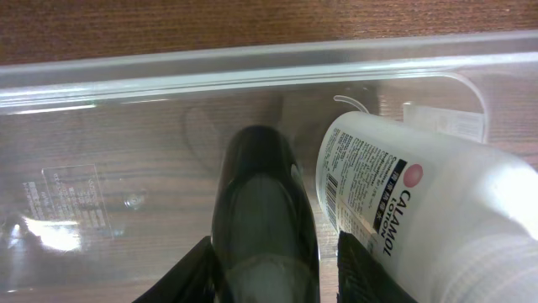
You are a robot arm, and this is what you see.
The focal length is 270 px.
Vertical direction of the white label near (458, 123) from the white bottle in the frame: up
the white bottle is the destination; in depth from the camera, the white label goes closer
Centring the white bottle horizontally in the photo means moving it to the left.
